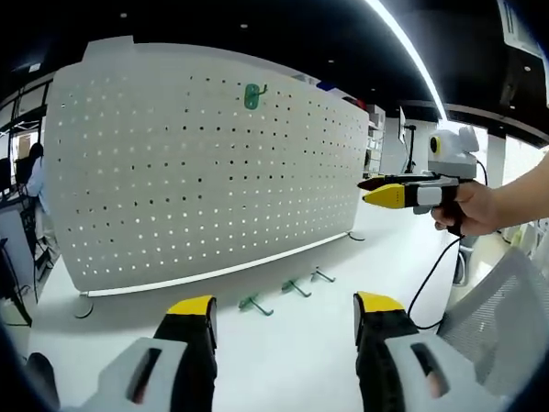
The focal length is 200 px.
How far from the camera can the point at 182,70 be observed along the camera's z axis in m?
0.205

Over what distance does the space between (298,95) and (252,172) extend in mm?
175

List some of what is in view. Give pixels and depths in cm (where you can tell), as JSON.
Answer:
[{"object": "white pegboard mounting plate", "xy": [207, 175], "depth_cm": 28.3}, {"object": "white table", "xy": [290, 368], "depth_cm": 17.1}, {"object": "black cable", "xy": [432, 269]}, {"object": "person", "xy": [32, 181]}]

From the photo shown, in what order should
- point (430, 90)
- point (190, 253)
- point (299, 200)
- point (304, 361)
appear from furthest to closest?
point (430, 90), point (299, 200), point (190, 253), point (304, 361)

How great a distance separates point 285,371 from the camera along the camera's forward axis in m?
0.167

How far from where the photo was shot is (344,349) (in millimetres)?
195

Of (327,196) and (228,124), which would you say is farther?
(327,196)

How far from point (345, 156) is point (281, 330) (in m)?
0.414

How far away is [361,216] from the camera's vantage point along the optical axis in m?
0.741

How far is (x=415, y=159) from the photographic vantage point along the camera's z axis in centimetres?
422.2

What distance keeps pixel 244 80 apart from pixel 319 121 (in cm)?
18.6

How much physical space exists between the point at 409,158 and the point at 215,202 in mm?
2259

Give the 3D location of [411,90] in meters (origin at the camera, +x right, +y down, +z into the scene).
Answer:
(2.995, -2.583, 2.912)

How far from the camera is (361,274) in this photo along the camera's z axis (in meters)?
0.365

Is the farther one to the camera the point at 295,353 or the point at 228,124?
the point at 228,124

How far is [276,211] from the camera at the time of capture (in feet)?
1.249

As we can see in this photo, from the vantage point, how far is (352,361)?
0.570 feet

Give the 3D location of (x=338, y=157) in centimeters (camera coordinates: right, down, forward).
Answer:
(15.4, -11.8, 44.3)
